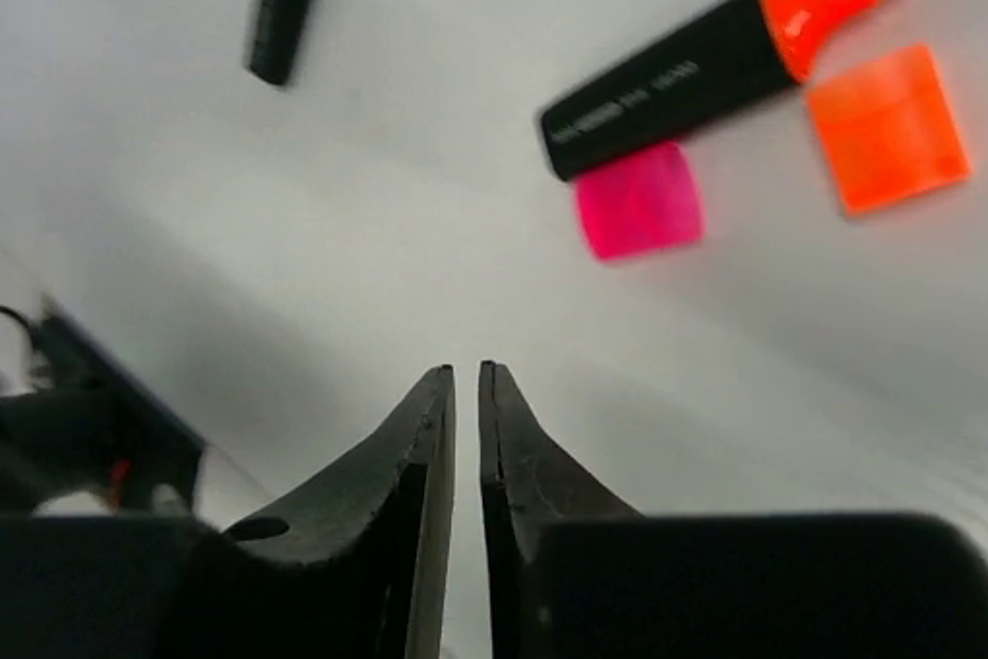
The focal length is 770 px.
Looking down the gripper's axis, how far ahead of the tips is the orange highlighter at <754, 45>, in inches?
3.0 inches.
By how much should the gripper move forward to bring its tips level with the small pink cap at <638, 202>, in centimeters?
6.8 centimeters.
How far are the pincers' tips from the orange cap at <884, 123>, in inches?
4.2 inches.
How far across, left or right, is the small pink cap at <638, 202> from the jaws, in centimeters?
Right by 4.4 centimeters.
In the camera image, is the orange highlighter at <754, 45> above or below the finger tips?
Above.
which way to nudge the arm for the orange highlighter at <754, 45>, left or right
Right.
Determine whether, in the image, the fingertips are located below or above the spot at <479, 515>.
Above.
